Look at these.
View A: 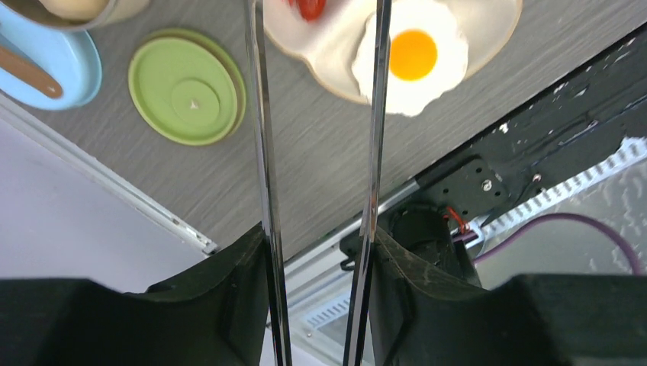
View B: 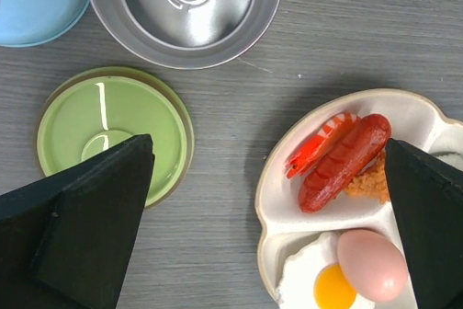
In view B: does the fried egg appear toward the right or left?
Right.
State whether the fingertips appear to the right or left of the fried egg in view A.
Left.
